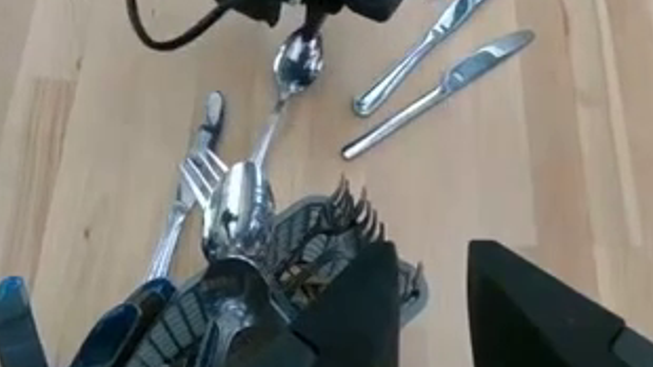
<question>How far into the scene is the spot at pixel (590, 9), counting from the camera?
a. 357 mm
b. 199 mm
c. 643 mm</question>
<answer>c</answer>
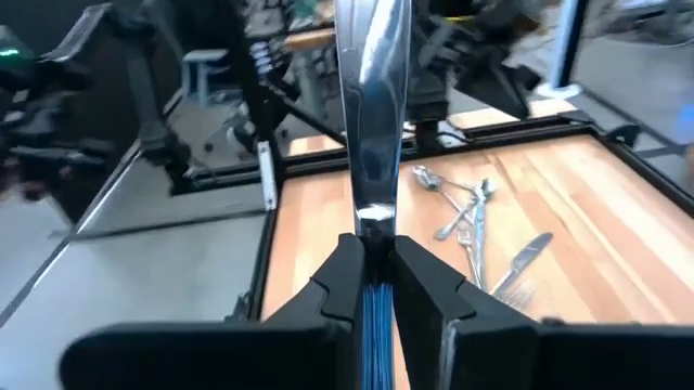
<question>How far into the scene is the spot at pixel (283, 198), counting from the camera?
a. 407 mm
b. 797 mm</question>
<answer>b</answer>
